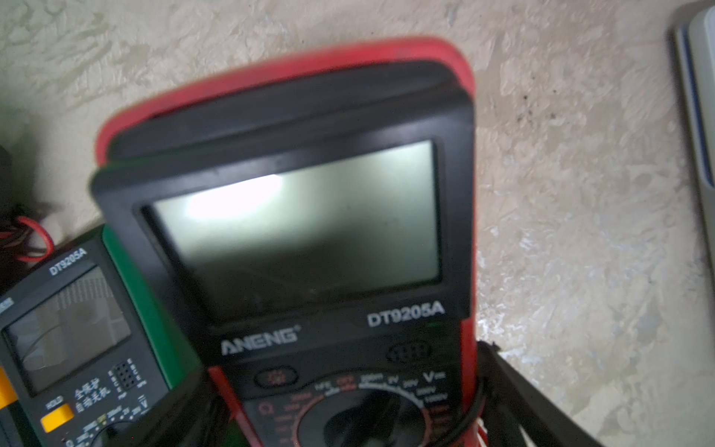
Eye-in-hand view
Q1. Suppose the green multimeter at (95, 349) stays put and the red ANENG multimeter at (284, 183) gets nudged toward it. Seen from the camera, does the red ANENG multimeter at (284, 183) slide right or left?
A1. Left.

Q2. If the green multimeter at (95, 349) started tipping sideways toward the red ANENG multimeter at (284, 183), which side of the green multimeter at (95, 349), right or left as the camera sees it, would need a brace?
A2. Right.

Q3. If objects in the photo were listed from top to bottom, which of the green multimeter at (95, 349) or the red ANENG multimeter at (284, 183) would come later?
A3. The green multimeter.

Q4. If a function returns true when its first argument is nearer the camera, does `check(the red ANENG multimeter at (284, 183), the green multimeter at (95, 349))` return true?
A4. Yes.

